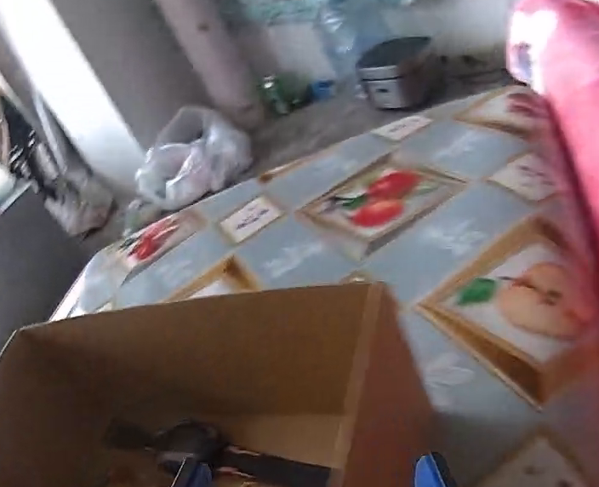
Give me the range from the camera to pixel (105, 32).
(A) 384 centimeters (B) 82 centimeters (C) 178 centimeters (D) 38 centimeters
C
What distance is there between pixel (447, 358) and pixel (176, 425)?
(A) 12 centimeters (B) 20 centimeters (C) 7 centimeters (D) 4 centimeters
B
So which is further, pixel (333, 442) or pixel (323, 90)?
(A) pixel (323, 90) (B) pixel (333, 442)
A
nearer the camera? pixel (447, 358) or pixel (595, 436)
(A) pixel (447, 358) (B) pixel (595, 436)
B
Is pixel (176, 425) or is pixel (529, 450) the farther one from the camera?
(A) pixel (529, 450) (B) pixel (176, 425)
B
